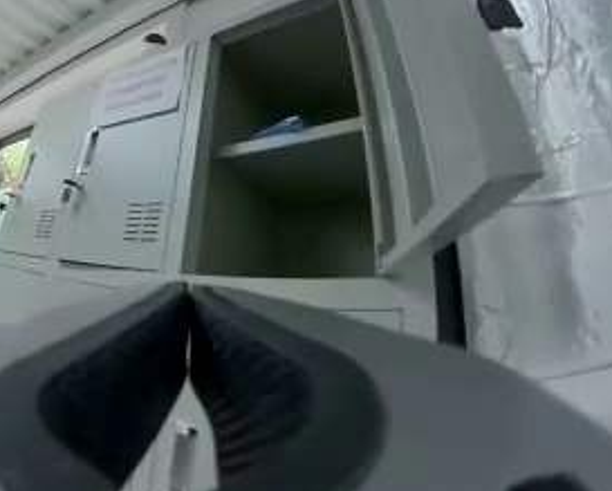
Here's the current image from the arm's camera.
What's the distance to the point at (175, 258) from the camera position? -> 0.444 m
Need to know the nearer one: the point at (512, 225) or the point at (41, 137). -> the point at (512, 225)
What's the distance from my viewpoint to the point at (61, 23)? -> 1.395 m
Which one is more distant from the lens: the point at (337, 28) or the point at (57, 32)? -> the point at (57, 32)
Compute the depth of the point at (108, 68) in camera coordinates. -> 1.528 m
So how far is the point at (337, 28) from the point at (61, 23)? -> 2.007 m
